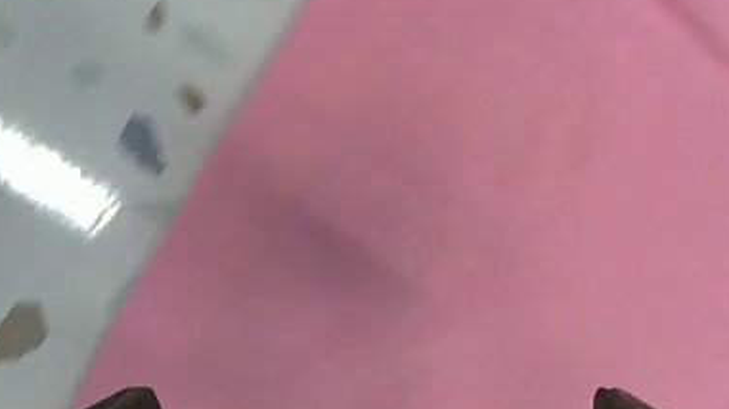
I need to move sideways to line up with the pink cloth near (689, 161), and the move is 9.3cm right.
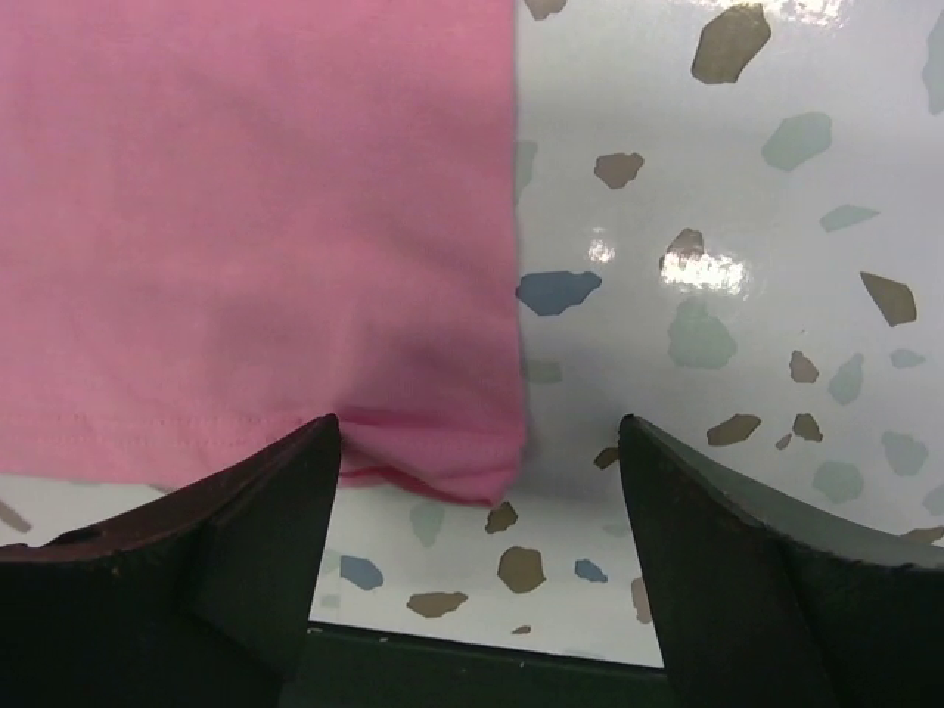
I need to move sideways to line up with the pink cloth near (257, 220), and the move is 5.1cm left.
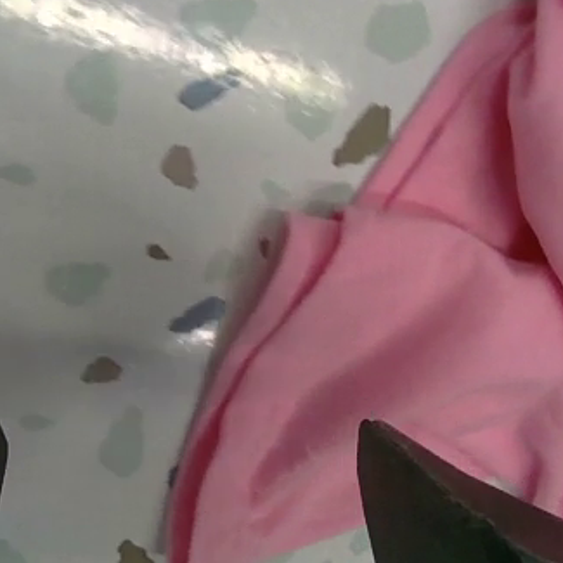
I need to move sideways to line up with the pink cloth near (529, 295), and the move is 9.5cm right.
